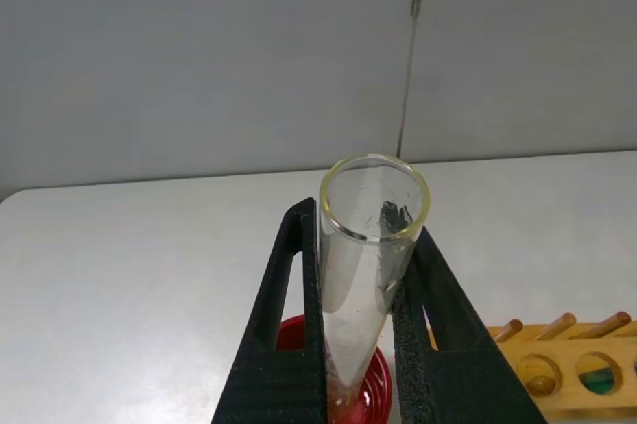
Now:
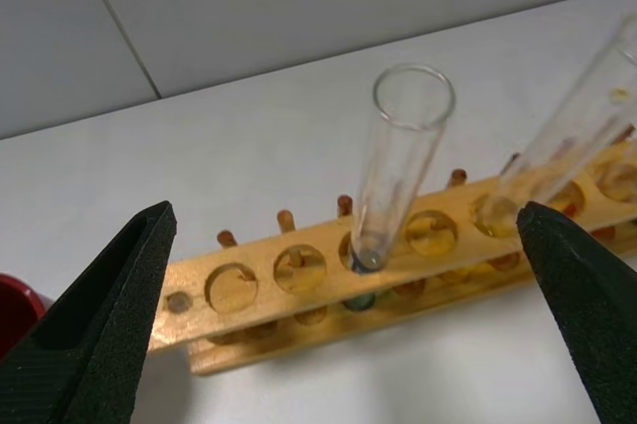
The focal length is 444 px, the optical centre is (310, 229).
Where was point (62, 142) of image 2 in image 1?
[317, 185]
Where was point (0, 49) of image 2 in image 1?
[311, 111]
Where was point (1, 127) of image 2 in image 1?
[271, 162]
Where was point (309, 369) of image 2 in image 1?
out of view
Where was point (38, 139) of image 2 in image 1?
[295, 177]
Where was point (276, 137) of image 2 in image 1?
[512, 221]
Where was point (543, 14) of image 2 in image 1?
out of view
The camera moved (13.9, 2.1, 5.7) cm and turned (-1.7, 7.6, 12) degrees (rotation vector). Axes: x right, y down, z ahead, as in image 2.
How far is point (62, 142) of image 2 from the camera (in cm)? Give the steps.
Match in image 1: (317, 185)
Lens distortion: small
Without the rotation = (317, 185) rotated by (1.7, -7.6, -12) degrees = (247, 177)
Parallax in x = 247 − 62 = 185 px
Pixels from centre = 247 − 310 = -63 px
Depth = (focal length × move right − pixels from centre × move ahead) / parallax = (444 × 13.9 − (-63) × 5.7) / 185 = (6171.6 − (-359.1)) / 185 = 6530.7 / 185 = 35.3 cm
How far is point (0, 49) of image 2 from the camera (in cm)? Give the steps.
Match in image 1: (311, 111)
Lens distortion: small
Without the rotation = (311, 111) rotated by (1.7, -7.6, -12) degrees = (225, 104)
Parallax in x = 225 − 0 = 225 px
Pixels from centre = 225 − 310 = -85 px
Depth = (focal length × move right − pixels from centre × move ahead) / parallax = (444 × 13.9 − (-85) × 5.7) / 225 = (6171.6 − (-484.5)) / 225 = 6656.1 / 225 = 29.6 cm
